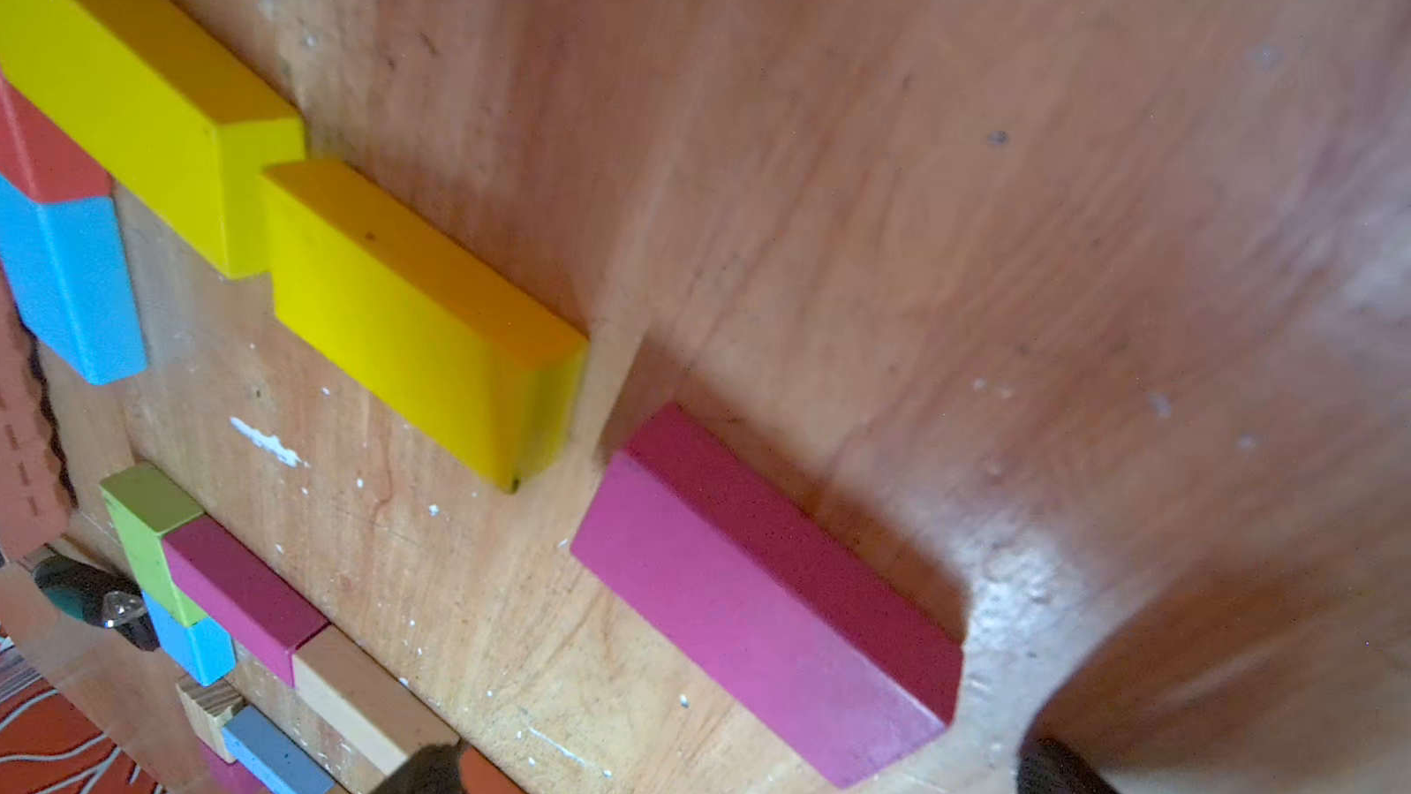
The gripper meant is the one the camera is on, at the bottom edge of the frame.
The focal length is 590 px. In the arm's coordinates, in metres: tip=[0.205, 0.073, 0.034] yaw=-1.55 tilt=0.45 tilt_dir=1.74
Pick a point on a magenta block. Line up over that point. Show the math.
Magenta block: at (768, 597)
Spot straight below the gripper: (768, 733)
Gap right in the image: about 0.000 m
Gap up in the image: about 0.028 m
Image right, in the arm's axes = (cos(yaw), sin(yaw)) = (cos(-1.55), sin(-1.55)) = (0.021, -1.000)
Image up, in the arm's axes = (-sin(yaw), cos(yaw)) = (1.000, 0.021)
Move = gap right * image right + gap up * image up = 0.000 * (0.021, -1.000) + 0.028 * (1.000, 0.021) = (0.028, 0.001) m
Target = tip + move = (0.205, 0.073) + (0.028, 0.001) = (0.233, 0.074) m
Length of the move = sqrt(0.028^2 + 0.001^2) = 0.028 m
Lined up before the move (within 0.02 m)? 0.028 >= 0.02, so no
